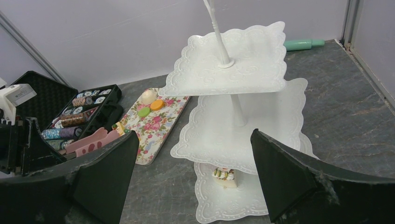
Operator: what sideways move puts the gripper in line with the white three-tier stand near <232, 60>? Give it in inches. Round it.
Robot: right by 2
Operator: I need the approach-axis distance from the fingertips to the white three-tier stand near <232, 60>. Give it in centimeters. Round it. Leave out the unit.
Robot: 14
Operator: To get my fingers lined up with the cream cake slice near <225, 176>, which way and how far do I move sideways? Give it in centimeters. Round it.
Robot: right by 6
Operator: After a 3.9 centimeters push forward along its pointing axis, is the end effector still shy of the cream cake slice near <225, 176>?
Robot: Yes
